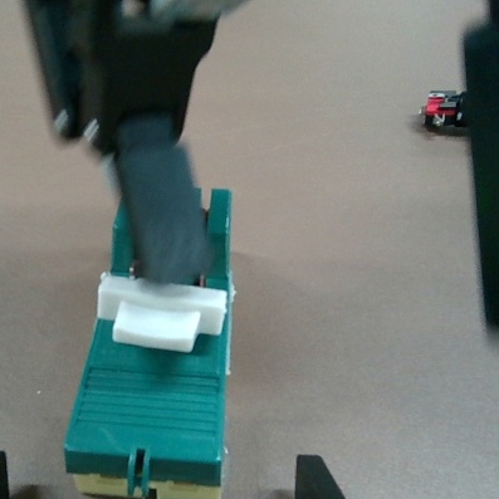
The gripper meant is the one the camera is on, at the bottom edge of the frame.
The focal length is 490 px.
the dark-green rectangular load switch seen at (x=151, y=420) distance (gripper tips) (inches): 1.5
